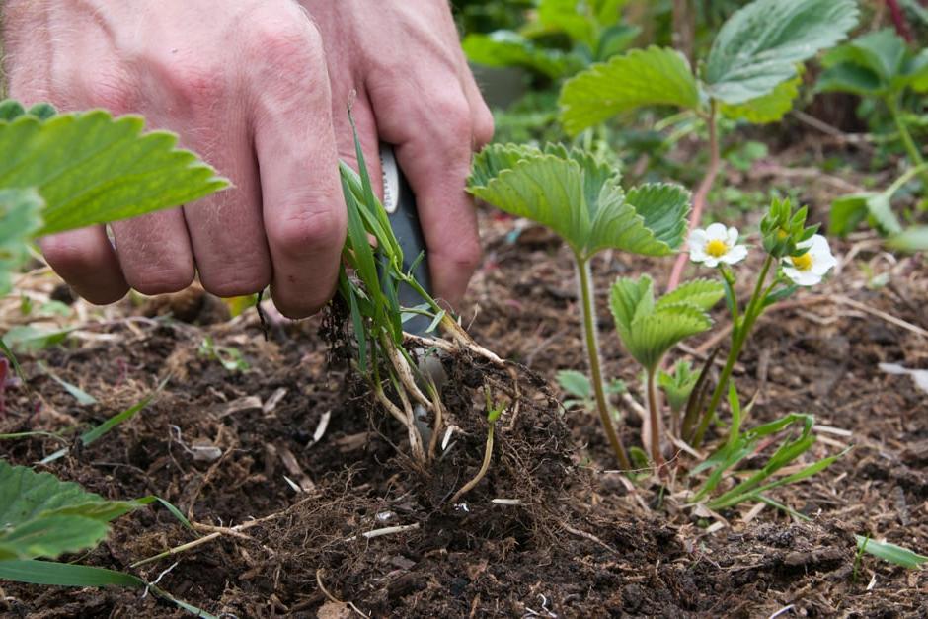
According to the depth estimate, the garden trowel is 444 millimetres from the camera.
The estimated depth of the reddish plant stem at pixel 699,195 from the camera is 544 millimetres.
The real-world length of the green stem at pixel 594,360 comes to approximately 71 millimetres.
